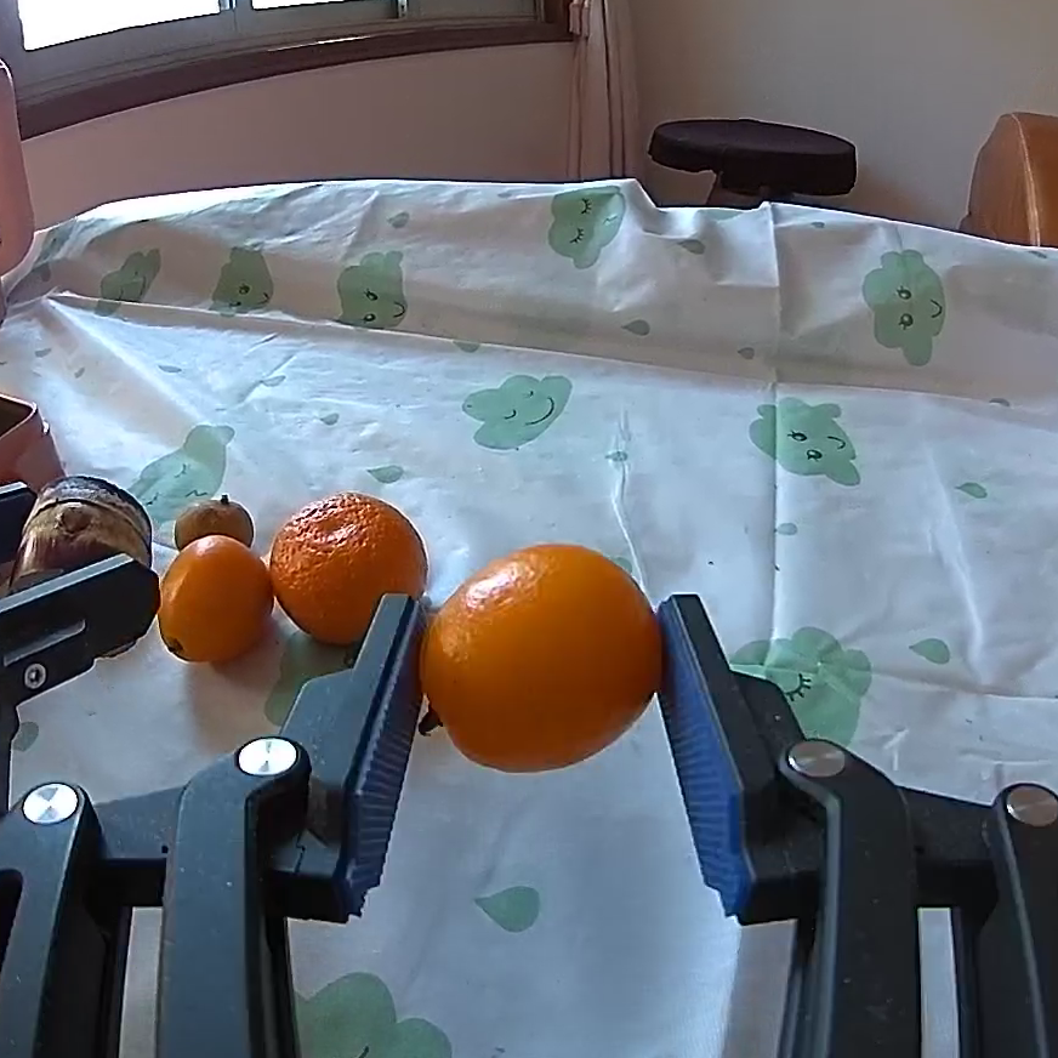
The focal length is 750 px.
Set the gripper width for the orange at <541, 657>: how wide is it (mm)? 36 millimetres
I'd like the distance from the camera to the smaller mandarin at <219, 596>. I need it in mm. 191 millimetres
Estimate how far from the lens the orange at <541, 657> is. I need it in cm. 10 centimetres
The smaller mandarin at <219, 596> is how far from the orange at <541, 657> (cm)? 13 centimetres
